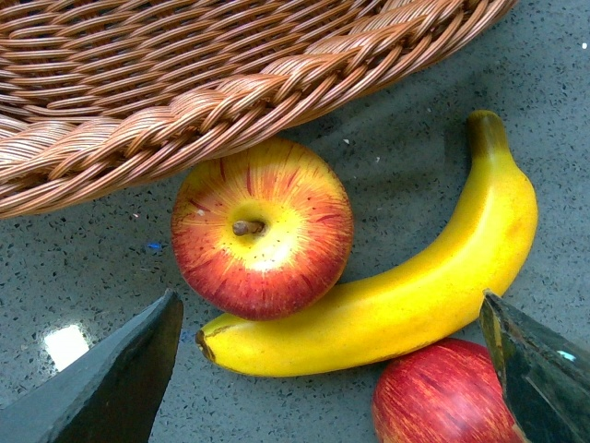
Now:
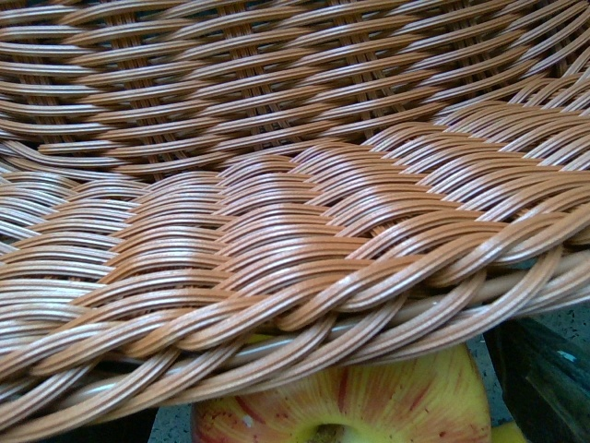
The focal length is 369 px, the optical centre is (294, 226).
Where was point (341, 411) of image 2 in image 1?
[250, 194]
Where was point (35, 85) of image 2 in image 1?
[41, 64]
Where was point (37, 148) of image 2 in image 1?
[46, 107]
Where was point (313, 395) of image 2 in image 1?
[233, 187]
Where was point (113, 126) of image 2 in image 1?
[95, 85]
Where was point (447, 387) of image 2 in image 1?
[307, 173]
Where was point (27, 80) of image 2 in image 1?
[35, 62]
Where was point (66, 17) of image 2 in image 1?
[55, 19]
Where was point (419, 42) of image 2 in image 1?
[283, 6]
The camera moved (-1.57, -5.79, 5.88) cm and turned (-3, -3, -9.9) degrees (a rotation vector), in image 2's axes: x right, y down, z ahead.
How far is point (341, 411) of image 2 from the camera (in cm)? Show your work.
In image 1: (250, 194)
Lens distortion: small
Corrected for the turn = (250, 194) rotated by (3, 3, 9.9) degrees = (277, 169)
Shift in y = 169 - 411 = -242 px
Pixels from centre = 169 - 226 = -57 px
Depth = (focal length × move down - pixels from centre × move ahead) / shift = (369 × (-5.79) - (-57) × 5.88) / (-242) = (-2136.51 - (-335.16)) / (-242) = -1801.35 / (-242) = 7.4 cm
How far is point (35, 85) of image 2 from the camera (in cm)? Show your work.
In image 1: (41, 64)
Lens distortion: small
Corrected for the turn = (41, 64) rotated by (3, 3, 9.9) degrees = (95, 6)
Shift in y = 6 - 85 = -79 px
Pixels from centre = 6 - 226 = -220 px
Depth = (focal length × move down - pixels from centre × move ahead) / shift = (369 × (-5.79) - (-220) × 5.88) / (-79) = (-2136.51 - (-1293.6)) / (-79) = -842.91 / (-79) = 10.7 cm
